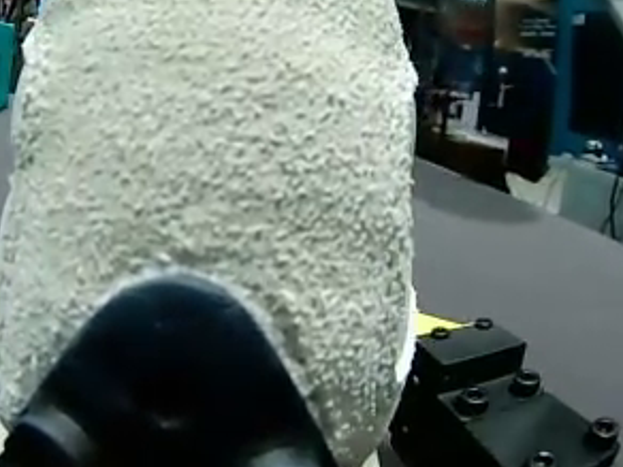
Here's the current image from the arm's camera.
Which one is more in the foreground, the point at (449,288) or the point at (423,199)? the point at (449,288)
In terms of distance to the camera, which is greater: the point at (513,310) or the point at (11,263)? the point at (513,310)
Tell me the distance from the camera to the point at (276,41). 2.3 inches
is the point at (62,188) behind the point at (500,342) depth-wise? no
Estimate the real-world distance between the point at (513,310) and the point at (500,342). 5.7 inches
